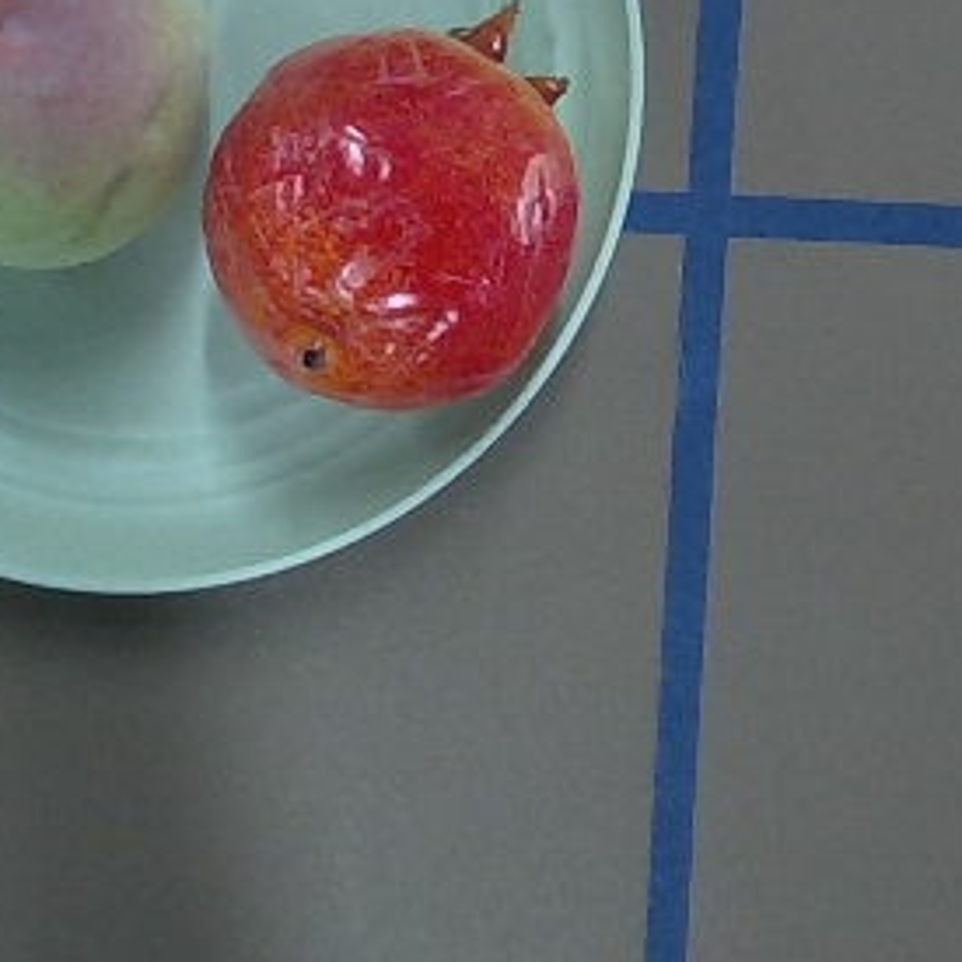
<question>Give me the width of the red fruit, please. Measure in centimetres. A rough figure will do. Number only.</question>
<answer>7</answer>
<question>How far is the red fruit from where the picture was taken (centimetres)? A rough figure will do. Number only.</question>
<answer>30</answer>
